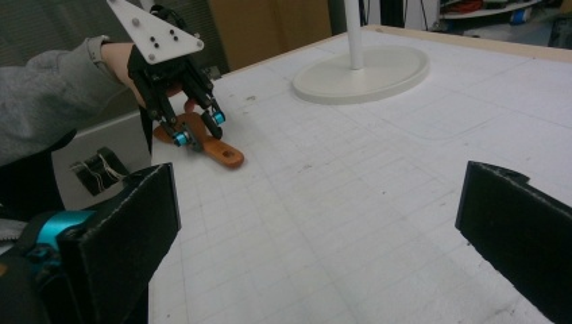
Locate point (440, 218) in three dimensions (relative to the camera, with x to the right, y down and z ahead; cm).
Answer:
(11.1, 4.0, 21.0)

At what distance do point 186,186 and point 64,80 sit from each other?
236 mm

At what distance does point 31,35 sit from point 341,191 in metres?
2.87

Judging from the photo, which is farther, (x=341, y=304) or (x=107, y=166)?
(x=107, y=166)

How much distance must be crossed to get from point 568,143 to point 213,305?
305 millimetres

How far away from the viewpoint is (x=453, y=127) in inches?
11.60

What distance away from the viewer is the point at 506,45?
16.94 inches

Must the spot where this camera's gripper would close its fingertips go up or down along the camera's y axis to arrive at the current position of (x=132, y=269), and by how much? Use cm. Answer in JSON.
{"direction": "down", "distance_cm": 1.7}

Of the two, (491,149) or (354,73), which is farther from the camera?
(354,73)

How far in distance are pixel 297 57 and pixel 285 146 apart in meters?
0.36

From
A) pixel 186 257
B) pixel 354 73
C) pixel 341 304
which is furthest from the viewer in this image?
pixel 354 73

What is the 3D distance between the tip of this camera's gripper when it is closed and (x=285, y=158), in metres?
0.21

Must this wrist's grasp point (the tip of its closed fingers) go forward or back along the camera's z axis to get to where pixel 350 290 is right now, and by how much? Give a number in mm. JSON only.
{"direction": "forward", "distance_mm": 69}

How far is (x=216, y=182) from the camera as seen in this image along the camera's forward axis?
314 mm

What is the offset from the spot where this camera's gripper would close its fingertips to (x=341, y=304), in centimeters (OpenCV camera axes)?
(2.5, 7.9, 6.4)

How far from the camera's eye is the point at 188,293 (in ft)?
0.68

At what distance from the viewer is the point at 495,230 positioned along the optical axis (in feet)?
0.25

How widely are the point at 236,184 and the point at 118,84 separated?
24.4cm

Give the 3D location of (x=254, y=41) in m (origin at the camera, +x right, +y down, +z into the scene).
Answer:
(-0.197, -0.758, 1.843)

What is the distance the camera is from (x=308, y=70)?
1.662 feet

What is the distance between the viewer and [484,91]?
1.110 ft

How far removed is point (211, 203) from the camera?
287 millimetres

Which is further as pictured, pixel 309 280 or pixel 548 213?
pixel 309 280

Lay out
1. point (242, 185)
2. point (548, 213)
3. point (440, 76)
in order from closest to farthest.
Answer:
point (548, 213), point (242, 185), point (440, 76)

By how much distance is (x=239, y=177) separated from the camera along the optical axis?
31.1cm

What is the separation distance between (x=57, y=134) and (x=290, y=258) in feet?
1.37

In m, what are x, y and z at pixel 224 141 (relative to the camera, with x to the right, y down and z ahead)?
(-0.081, -0.027, 0.390)
